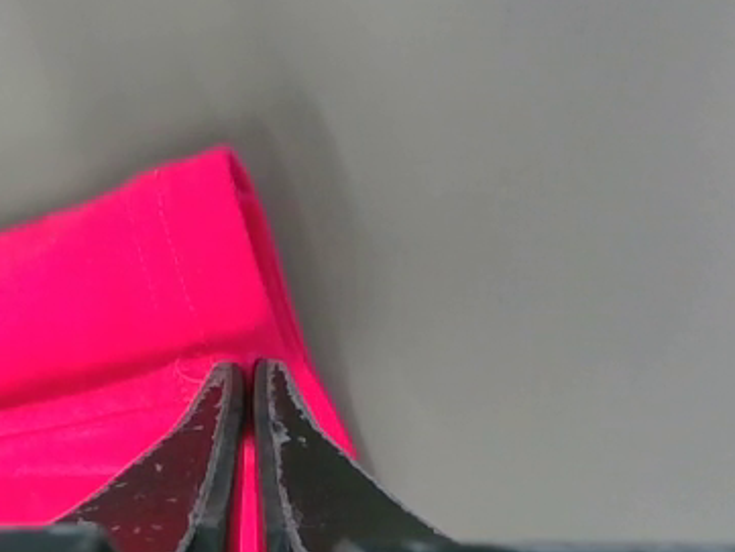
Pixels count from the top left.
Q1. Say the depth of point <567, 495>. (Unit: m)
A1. 0.186 meters

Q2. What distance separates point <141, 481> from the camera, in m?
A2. 0.087 meters

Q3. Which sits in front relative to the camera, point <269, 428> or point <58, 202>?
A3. Point <269, 428>

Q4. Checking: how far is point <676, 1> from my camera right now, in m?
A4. 0.173 meters

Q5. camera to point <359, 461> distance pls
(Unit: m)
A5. 0.187 meters

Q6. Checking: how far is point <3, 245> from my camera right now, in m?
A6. 0.169 meters

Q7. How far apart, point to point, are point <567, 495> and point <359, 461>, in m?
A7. 0.047 meters

